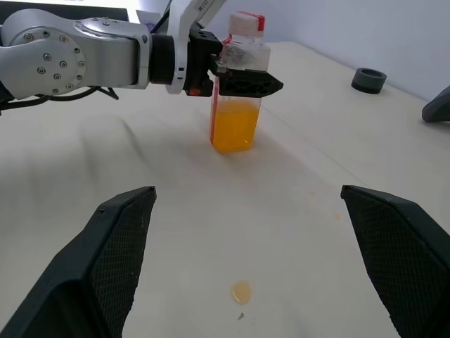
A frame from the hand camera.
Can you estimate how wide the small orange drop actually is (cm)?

1.6 cm.

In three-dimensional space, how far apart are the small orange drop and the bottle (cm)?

19.7 cm.

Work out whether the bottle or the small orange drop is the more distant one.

The bottle.

